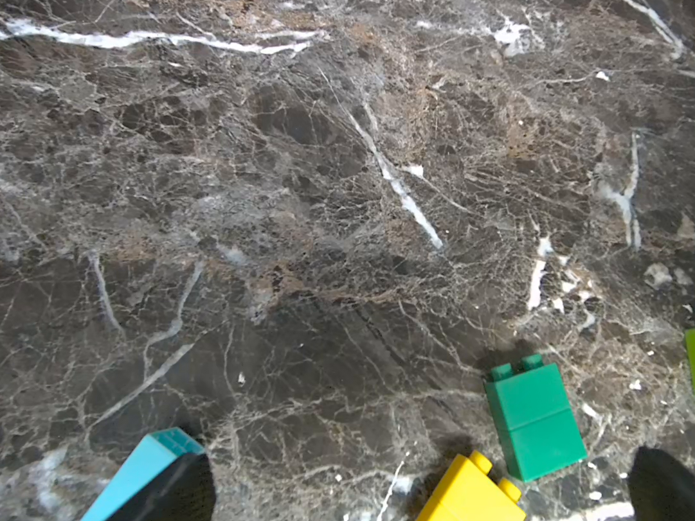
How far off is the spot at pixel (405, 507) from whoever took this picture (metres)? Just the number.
0.190
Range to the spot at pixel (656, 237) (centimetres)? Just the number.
22.2
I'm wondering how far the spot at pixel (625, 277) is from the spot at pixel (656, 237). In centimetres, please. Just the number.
3.3
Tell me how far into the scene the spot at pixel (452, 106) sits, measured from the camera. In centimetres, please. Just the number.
23.9
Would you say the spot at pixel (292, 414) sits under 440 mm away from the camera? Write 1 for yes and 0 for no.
1
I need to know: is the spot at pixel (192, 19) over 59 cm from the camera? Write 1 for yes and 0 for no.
0
